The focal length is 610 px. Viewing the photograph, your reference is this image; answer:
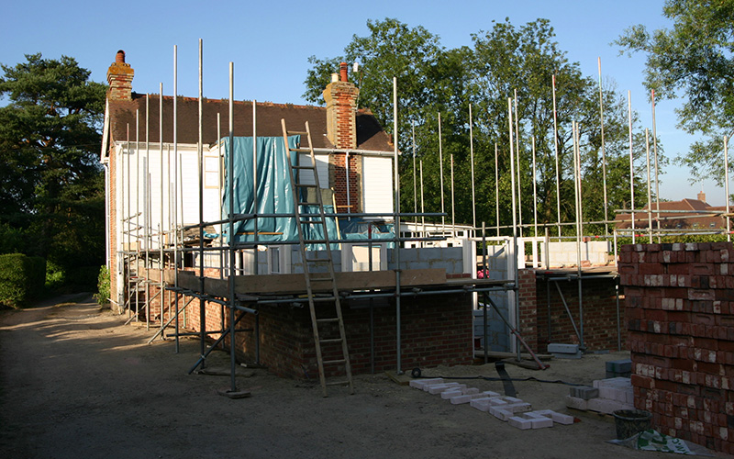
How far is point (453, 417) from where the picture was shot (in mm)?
7246

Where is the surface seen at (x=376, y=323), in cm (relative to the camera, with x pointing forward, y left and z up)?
(974, -15, -149)

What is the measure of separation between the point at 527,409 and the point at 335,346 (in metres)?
3.14

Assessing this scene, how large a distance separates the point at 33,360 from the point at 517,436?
9883 mm

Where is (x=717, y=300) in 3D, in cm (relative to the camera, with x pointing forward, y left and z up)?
(594, -339, -69)

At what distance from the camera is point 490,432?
6.62 meters

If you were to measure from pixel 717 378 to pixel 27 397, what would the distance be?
8778mm

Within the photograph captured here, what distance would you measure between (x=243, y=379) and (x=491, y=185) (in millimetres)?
24041

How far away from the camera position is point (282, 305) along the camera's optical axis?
9625 mm

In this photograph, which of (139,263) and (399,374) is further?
(139,263)

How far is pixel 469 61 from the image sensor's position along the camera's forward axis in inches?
1451

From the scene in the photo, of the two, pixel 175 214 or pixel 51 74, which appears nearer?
pixel 175 214

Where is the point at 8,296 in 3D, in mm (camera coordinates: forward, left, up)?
(23906, 13938, -2623)

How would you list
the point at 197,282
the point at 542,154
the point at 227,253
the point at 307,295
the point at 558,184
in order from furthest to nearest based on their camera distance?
the point at 542,154, the point at 558,184, the point at 227,253, the point at 197,282, the point at 307,295

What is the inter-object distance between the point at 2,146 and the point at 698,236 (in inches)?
1438

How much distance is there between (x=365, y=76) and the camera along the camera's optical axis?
33.6 meters

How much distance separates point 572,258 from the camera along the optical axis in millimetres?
14352

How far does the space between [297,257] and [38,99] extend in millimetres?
35894

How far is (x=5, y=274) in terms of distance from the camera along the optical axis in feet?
77.9

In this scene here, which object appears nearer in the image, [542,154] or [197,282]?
[197,282]

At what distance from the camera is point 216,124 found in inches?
892

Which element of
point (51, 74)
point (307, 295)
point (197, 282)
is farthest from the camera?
point (51, 74)

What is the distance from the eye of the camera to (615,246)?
12.8 meters
